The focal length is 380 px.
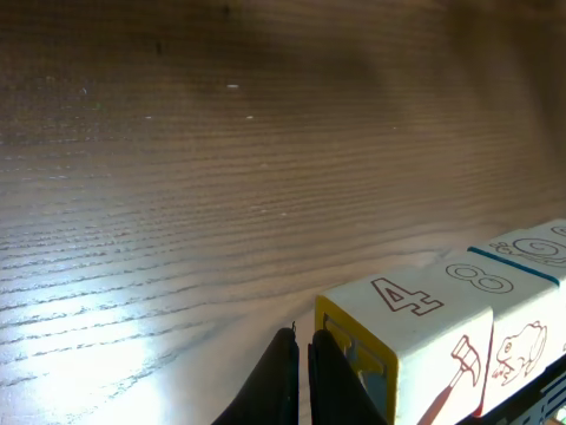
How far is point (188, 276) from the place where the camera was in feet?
0.675

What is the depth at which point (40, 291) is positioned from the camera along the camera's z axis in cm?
17.2

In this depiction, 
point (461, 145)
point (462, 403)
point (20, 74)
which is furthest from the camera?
point (461, 145)

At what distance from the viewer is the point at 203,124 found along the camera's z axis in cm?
19.3

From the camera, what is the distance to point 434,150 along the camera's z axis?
0.284 m

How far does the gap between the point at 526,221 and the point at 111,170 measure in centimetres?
38.7

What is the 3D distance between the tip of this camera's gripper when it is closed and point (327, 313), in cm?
1.1

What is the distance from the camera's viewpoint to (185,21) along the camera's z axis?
0.178 metres

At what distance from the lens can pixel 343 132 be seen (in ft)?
0.780

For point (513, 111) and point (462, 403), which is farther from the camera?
point (513, 111)

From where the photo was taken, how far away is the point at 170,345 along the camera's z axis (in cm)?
20.9

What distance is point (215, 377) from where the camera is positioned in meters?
0.228

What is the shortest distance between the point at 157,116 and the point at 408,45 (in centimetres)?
17.0

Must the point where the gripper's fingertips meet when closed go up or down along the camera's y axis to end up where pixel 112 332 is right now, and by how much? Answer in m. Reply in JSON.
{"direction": "down", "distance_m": 0.025}

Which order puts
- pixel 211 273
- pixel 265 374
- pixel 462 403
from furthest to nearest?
pixel 211 273 → pixel 462 403 → pixel 265 374

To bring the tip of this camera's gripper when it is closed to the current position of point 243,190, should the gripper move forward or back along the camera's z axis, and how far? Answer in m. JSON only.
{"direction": "forward", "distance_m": 0.116}

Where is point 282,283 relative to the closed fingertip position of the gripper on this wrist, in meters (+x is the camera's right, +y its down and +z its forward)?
(-0.005, 0.010, 0.143)

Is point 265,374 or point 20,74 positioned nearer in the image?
point 265,374

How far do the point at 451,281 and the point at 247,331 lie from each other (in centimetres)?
15.4

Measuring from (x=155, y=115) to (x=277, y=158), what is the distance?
6.9 centimetres

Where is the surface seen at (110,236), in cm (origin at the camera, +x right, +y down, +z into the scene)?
(-8.0, 1.1, 18.2)

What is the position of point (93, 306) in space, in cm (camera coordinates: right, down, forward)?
(-8.9, 4.4, 18.5)

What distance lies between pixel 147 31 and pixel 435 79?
0.196 m

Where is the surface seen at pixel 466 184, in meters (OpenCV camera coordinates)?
(0.155, -0.023, 0.314)

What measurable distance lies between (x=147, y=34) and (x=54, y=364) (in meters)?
0.155

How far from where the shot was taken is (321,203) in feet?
0.787
